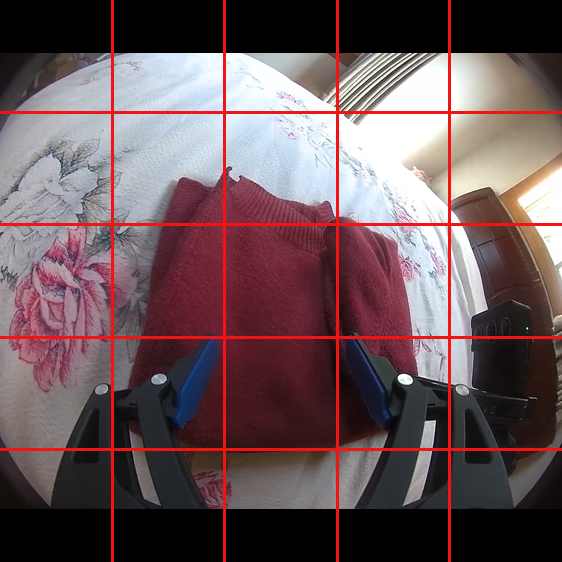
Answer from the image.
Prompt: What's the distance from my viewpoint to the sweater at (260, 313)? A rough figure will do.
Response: 18cm

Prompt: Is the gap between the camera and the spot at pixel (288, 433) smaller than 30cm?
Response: Yes

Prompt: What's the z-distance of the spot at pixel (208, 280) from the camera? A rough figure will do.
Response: 16cm

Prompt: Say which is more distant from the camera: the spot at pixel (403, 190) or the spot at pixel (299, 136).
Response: The spot at pixel (403, 190)

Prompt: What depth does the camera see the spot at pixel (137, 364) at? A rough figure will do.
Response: 10cm

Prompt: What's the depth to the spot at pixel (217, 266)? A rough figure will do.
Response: 17cm

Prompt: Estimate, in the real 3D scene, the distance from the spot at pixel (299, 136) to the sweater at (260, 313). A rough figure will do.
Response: 48cm

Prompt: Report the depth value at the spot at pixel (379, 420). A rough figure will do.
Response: 6cm

